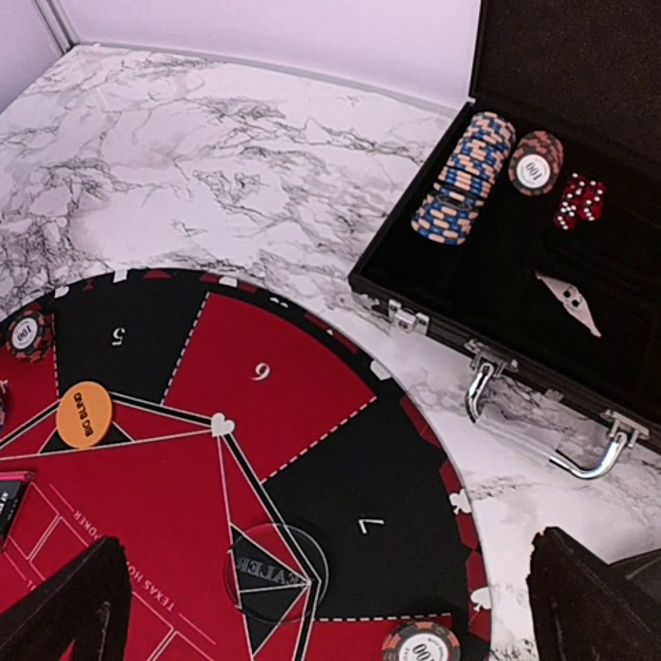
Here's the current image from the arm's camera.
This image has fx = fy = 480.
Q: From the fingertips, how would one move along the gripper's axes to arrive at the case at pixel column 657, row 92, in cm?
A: 24.1 cm to the right, 12.8 cm up, 24.4 cm forward
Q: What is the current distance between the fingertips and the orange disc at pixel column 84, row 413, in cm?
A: 27.1 cm
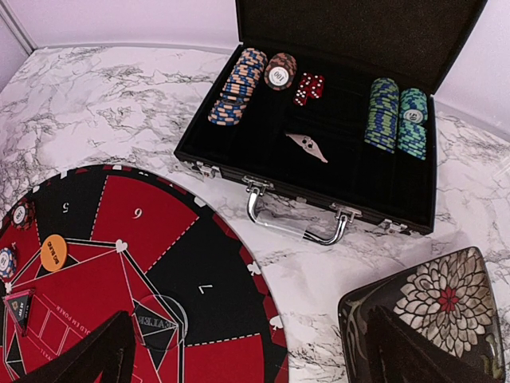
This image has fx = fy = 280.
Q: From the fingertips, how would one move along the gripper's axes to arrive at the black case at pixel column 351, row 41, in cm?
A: 13.8 cm to the right, 12.7 cm up, 30.3 cm forward
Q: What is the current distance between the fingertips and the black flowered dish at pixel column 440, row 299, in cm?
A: 26.0 cm
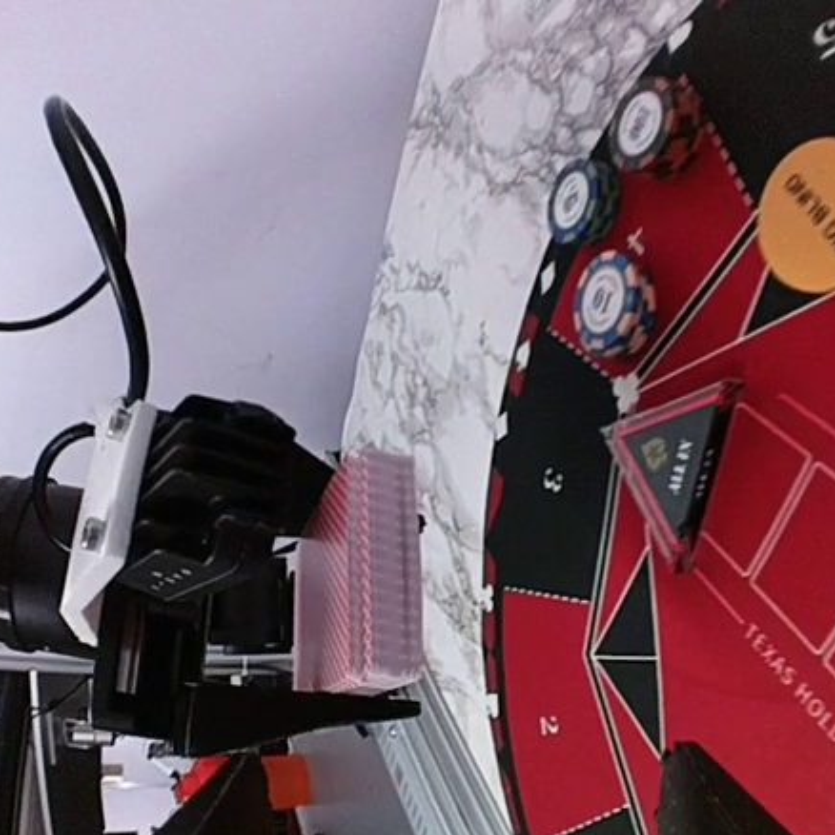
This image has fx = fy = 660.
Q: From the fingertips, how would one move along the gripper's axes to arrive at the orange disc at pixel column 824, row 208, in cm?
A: 10.8 cm to the right, 8.0 cm up, 11.9 cm forward
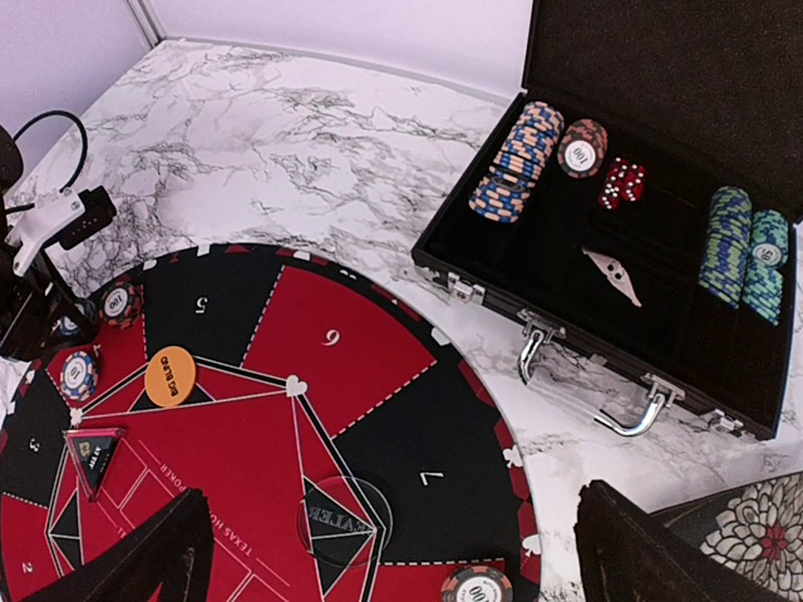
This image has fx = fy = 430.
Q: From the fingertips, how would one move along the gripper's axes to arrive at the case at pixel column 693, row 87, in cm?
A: 24.2 cm to the right, 12.6 cm up, 24.5 cm forward
